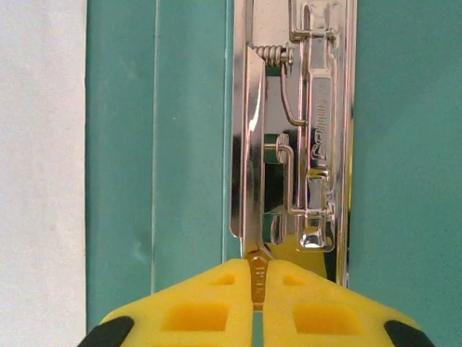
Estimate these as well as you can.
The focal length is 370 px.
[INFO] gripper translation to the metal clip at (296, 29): Right 0.4 inches, then up 2.2 inches, then forward 1.4 inches
